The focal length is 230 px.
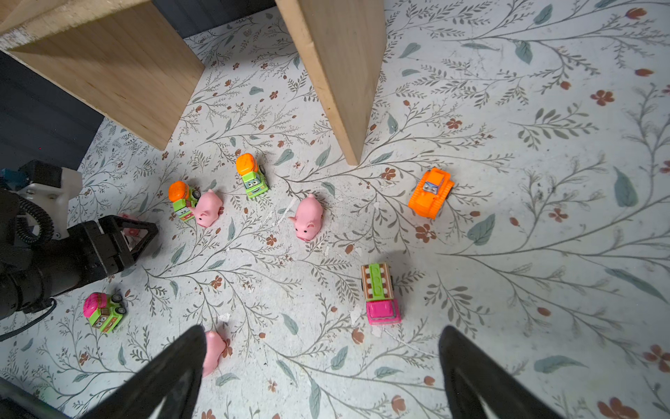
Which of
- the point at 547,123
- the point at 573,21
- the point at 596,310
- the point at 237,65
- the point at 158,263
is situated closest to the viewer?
the point at 596,310

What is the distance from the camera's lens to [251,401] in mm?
239

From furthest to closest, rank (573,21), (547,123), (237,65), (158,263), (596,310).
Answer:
(237,65) → (158,263) → (573,21) → (547,123) → (596,310)

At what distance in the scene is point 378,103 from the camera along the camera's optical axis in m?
0.316

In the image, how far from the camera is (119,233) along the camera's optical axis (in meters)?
0.292

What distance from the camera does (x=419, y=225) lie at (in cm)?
24.3

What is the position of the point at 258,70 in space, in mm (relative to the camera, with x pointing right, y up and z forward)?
(-119, 232, 436)

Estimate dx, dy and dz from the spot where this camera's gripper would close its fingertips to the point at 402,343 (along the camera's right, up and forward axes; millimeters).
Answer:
(73, -68, 118)

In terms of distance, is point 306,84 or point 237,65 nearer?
point 306,84

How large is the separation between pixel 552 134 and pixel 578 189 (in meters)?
0.057

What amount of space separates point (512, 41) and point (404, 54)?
123 mm

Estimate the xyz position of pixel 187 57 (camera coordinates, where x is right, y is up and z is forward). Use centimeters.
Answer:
(-26.9, 27.4, 46.9)

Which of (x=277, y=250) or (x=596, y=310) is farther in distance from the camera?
(x=277, y=250)

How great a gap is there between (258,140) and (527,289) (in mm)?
361

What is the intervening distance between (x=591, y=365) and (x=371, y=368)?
159 millimetres

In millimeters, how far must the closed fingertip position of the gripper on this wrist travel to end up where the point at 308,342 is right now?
168

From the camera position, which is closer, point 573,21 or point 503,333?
point 503,333

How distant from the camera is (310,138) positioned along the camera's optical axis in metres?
0.336

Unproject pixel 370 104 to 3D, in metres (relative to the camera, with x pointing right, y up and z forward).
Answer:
(0.062, 0.121, 0.306)

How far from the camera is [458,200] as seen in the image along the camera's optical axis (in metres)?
0.239

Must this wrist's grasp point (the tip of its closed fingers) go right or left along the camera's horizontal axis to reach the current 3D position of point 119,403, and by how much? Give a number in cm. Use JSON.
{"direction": "left", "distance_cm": 4.9}

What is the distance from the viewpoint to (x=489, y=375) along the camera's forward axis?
69 mm

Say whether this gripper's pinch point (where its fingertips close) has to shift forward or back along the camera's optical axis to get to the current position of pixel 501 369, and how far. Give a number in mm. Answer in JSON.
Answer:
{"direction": "back", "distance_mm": 25}

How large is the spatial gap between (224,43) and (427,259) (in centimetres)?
57.0

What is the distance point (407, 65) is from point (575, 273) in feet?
0.919

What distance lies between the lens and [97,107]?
13.94 inches

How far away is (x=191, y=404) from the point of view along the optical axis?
0.084 meters
